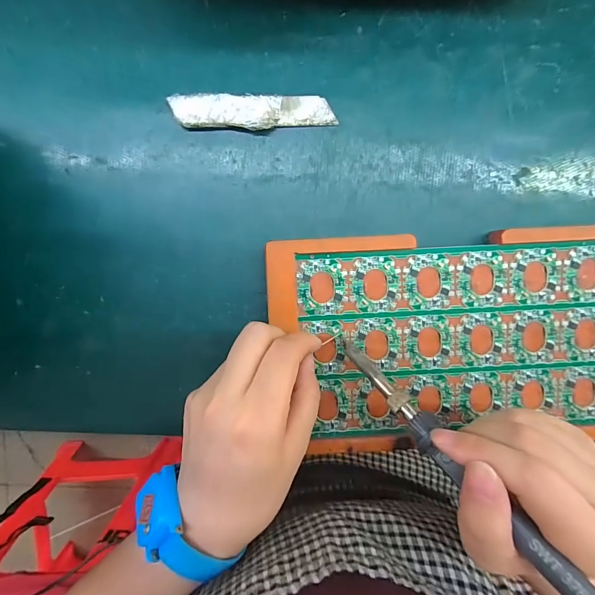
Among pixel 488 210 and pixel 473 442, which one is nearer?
pixel 473 442

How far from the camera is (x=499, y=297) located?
9.24 inches

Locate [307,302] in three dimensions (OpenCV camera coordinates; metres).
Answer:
(0.006, 0.003, 0.229)

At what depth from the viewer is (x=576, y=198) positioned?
0.240 meters

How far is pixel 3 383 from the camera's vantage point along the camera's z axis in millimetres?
230

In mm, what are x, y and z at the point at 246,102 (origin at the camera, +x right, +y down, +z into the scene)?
(-32, -121, 219)

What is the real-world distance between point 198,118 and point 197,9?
6.7 cm

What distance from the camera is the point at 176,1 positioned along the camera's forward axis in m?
0.215

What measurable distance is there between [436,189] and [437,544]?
0.693 ft

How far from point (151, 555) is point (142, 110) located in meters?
0.257

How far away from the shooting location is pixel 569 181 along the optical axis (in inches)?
9.41

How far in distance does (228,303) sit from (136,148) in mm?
114

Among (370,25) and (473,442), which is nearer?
(473,442)

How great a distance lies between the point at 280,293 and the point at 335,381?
0.068m

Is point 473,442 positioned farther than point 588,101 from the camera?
No

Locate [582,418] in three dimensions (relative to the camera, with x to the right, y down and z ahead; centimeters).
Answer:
(18.9, 8.0, 24.6)

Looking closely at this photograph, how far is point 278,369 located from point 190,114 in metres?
0.162

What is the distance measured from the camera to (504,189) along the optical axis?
9.37 inches

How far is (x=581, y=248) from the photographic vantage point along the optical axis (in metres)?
0.233

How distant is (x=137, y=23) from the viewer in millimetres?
216

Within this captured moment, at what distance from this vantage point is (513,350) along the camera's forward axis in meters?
0.239
